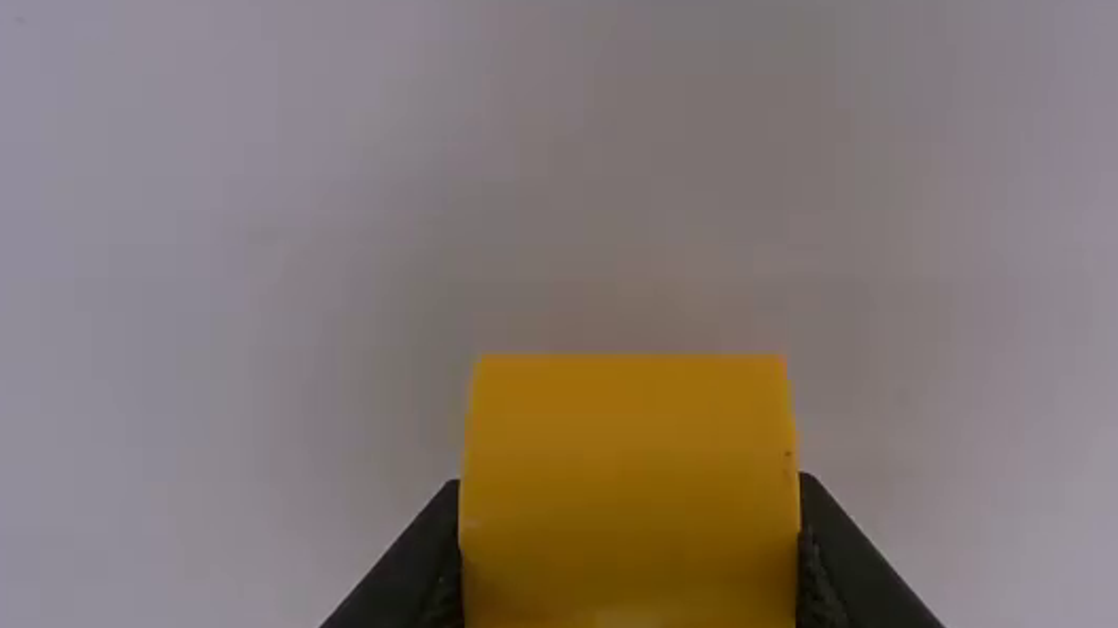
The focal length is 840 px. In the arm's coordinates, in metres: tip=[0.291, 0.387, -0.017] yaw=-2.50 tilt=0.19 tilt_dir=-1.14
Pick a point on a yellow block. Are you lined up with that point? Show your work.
Yellow block: at (626, 474)
Where the gripper would land: (626, 524)
Gap right in the picture ≈ -0.001 m
Gap up in the picture ≈ 0.014 m
Picture right, in the arm's axes = (cos(yaw), sin(yaw)) = (cos(-2.50), sin(-2.50)) = (-0.801, -0.598)
Picture up, in the arm's axes = (-sin(yaw), cos(yaw)) = (0.598, -0.801)
Move = gap right × picture right + gap up × picture up = -0.001 × (-0.801, -0.598) + 0.014 × (0.598, -0.801) = (0.009, -0.011) m
Goal = tip + move = (0.291, 0.387) + (0.009, -0.011) = (0.300, 0.376) m
Length of the move = √(0.009² + (-0.011)²) = 0.014 m
Lined up (within 0.02 m)? 0.014 < 0.02, so yes
